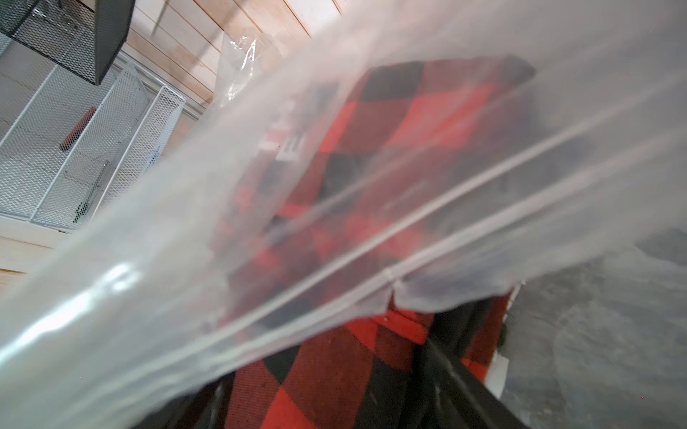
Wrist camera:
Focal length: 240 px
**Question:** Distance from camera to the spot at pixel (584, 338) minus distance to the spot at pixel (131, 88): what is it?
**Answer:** -15.9 in

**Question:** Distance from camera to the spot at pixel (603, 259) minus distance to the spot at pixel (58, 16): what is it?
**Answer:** -10.9 in

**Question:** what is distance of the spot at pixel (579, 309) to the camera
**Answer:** 4.8 in

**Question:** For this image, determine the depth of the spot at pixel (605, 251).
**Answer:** 4.9 in

